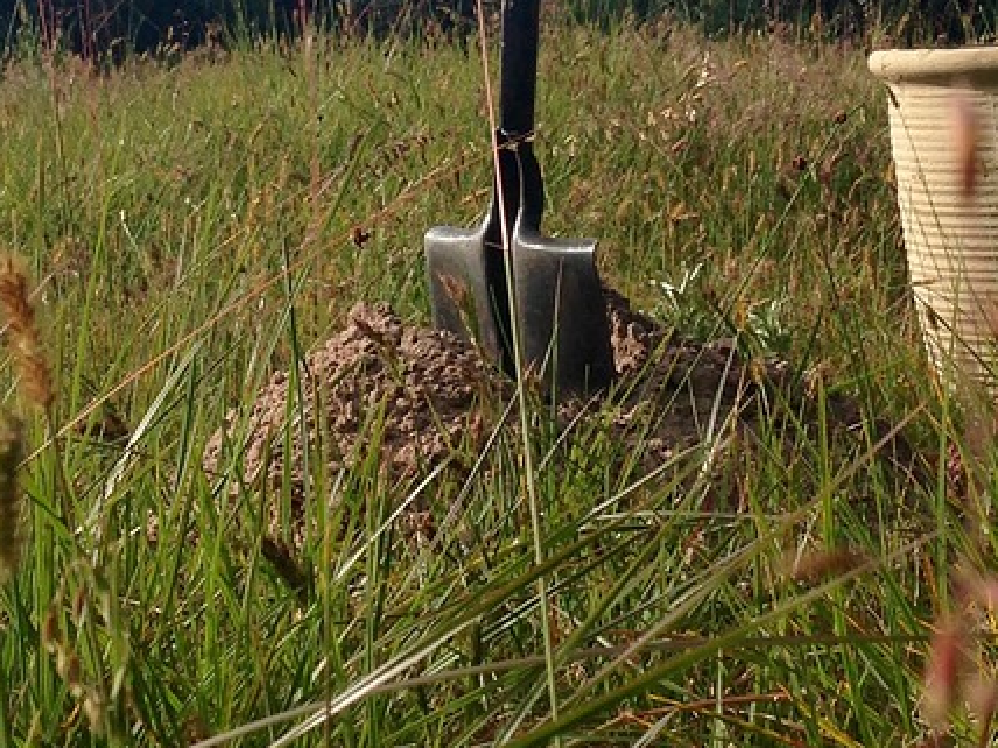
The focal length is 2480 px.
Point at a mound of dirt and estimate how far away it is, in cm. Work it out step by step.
Position in the image: (465, 404)
Opposite edges: (208, 443), (786, 374)
Apparent span = √((786 - 208)² + (443 - 374)²) = 582 px
Physical span ≈ 47.3 cm
Depth = focal length × physical span / apparent span = 2480 × 47.3 / 582 = 201.6 cm
